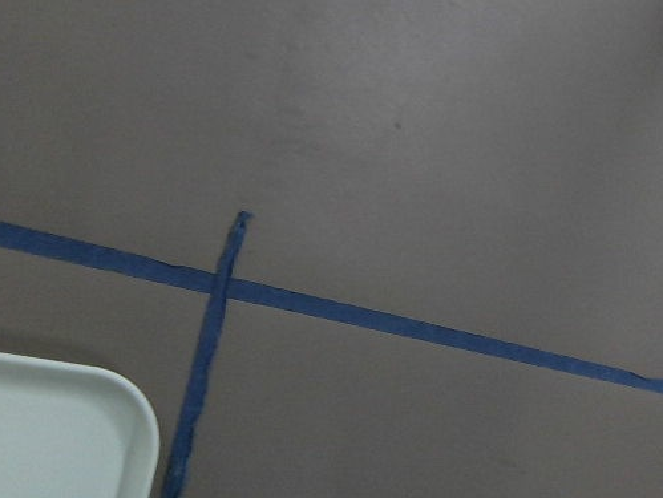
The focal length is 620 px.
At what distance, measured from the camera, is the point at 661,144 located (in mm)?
453

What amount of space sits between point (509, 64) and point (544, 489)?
263 millimetres

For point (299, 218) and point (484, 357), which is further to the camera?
point (484, 357)

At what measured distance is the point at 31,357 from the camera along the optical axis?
24.8 cm

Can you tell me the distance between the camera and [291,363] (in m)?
0.304

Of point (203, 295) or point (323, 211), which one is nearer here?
point (203, 295)

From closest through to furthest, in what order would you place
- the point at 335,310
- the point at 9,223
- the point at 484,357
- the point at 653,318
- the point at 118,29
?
the point at 9,223
the point at 118,29
the point at 335,310
the point at 484,357
the point at 653,318

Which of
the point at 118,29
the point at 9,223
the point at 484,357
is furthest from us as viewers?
the point at 484,357

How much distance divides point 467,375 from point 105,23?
0.852ft

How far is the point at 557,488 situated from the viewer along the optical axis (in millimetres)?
371

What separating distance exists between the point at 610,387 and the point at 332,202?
22.8cm

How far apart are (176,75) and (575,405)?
0.997 feet

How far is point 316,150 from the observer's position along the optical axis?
1.058 ft

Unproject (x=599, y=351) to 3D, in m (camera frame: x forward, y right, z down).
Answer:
(0.400, 0.175, 0.067)

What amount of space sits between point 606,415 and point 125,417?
0.976 ft

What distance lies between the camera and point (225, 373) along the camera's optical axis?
0.947 feet

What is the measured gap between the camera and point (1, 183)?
10.07 inches

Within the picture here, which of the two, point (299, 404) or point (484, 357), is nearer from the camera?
point (299, 404)

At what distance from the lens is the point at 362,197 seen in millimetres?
332

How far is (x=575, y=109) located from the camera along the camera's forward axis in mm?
415

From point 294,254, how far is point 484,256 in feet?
0.402

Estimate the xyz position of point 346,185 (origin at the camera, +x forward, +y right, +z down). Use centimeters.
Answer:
(32.8, 0.8, -3.4)

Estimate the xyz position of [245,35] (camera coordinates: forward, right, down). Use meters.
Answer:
(0.311, -0.044, -0.108)
